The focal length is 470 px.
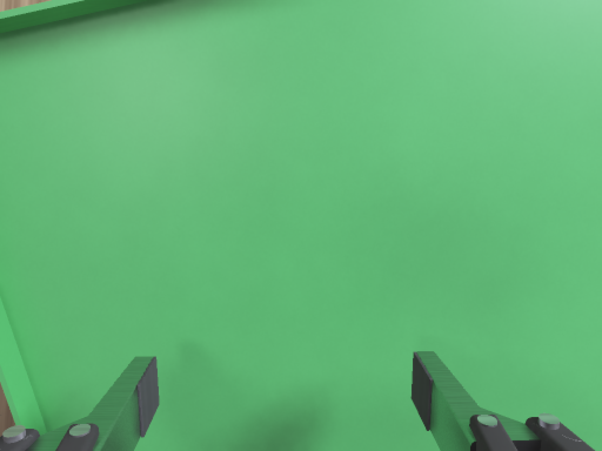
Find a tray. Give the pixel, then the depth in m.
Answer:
[301, 214], 0.178 m

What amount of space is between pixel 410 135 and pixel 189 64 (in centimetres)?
8.5

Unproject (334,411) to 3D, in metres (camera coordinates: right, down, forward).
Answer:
(0.014, 0.076, 0.192)

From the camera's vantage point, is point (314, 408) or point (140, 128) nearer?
point (140, 128)

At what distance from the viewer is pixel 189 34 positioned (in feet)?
0.545

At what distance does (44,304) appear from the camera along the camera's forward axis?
7.03 inches

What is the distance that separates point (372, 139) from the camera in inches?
6.90

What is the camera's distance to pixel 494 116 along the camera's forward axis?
176mm

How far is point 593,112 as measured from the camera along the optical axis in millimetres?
178

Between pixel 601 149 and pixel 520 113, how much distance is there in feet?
0.117

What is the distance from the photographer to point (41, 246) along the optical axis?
0.175 m

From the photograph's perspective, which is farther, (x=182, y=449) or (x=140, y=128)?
(x=182, y=449)

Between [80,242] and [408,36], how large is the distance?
0.142 meters

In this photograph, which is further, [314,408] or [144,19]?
[314,408]

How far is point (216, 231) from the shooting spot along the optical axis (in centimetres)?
17.8

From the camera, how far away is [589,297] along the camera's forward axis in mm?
190

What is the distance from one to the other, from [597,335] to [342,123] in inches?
5.34

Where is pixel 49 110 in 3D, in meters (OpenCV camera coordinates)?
(-0.090, -0.041, 0.168)
